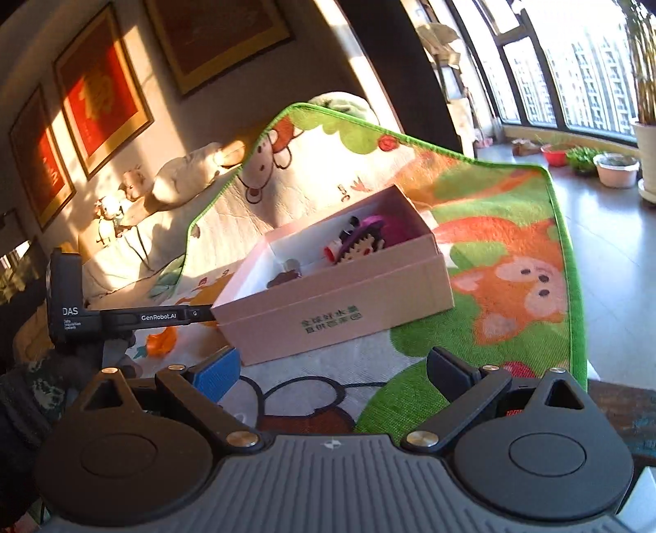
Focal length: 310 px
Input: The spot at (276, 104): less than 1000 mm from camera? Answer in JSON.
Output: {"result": false}
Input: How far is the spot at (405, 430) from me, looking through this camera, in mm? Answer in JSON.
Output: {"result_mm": 163}
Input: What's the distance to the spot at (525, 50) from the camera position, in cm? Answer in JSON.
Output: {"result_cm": 181.8}
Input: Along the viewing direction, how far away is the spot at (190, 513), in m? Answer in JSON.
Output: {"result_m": 0.033}
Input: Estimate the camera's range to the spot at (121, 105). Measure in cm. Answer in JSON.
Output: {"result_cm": 132.8}
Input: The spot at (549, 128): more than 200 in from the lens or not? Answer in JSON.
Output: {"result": false}
